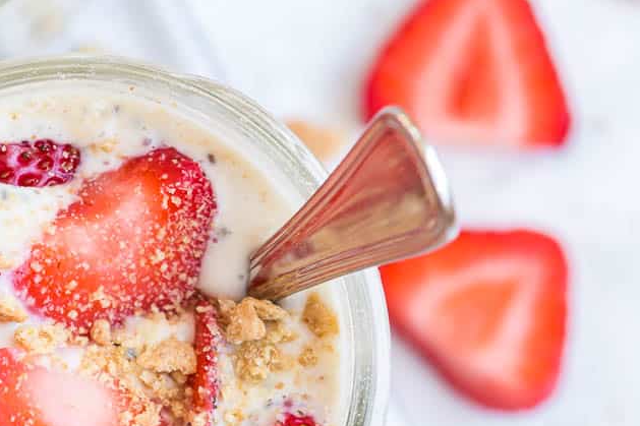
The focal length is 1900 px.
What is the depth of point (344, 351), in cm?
26.9
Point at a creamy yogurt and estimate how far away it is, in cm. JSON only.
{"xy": [11, 236], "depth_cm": 26.3}
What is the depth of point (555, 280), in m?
0.34
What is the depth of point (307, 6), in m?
0.33
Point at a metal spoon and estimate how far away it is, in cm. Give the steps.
Location: (360, 214)
Opposite edges: (250, 294), (435, 156)
Apparent size = √((435 - 250)² + (294 - 156)²) = 231 px
Real size ≈ 2.9 cm
Distance = focal length × real size / apparent size = 1900 × 2.9 / 231 = 23.9 cm
